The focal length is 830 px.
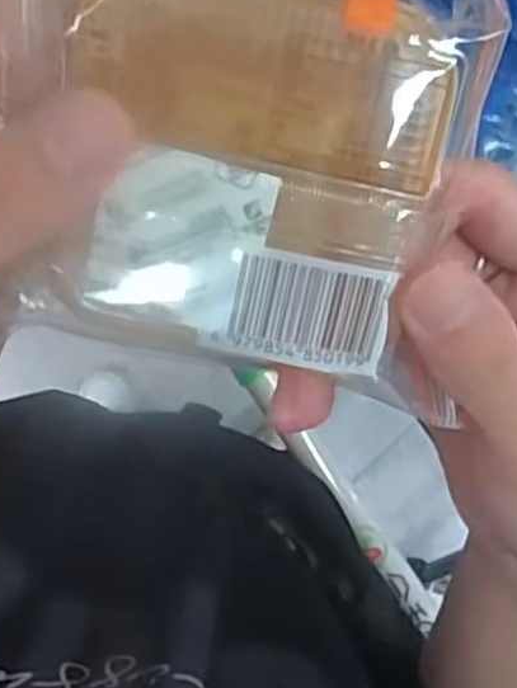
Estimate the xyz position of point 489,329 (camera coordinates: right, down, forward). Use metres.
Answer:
(0.053, -0.004, 0.191)

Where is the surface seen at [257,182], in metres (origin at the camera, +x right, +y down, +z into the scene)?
(0.000, -0.033, 0.169)

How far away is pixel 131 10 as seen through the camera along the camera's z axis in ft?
0.53

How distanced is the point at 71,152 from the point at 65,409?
0.40 metres

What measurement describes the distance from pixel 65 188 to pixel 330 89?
0.06 metres

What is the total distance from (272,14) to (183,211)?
4.3 centimetres

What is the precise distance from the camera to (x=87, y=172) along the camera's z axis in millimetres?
160

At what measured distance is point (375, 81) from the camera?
164mm

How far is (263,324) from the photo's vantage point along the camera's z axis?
0.18 m

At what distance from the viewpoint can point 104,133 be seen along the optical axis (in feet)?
0.52

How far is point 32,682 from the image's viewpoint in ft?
0.92

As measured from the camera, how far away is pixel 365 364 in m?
0.18

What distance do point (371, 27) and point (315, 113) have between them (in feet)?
0.07

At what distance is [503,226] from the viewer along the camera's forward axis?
0.675ft

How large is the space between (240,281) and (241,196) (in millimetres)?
18

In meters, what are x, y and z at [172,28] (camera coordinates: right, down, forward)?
(-0.017, -0.062, 0.162)

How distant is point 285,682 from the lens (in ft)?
1.07
